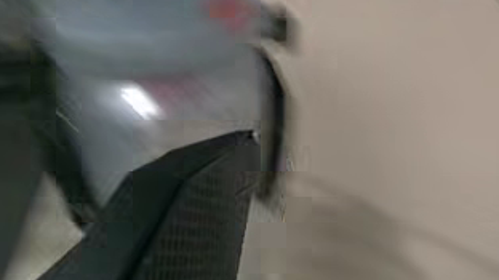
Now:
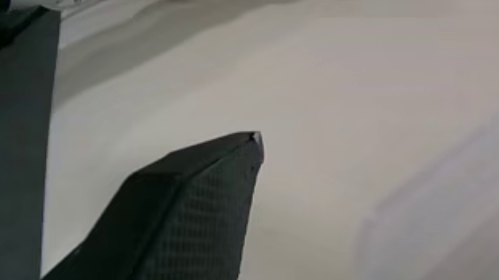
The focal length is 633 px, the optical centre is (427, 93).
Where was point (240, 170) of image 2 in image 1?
on the gripper
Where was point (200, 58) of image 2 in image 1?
hidden
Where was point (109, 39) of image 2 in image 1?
hidden
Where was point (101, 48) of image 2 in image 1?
hidden
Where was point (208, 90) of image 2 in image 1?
hidden
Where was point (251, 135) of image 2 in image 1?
on the gripper
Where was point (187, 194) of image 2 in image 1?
on the gripper
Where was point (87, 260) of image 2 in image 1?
on the gripper
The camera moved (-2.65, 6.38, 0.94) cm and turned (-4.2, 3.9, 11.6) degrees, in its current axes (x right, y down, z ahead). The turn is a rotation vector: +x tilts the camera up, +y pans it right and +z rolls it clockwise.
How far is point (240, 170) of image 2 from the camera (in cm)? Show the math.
In image 1: it moves with the camera, so can't triangulate
Depth ≈ 9.4 cm
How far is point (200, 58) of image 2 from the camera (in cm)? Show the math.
In image 1: hidden, so can't triangulate
Depth ≈ 40.6 cm
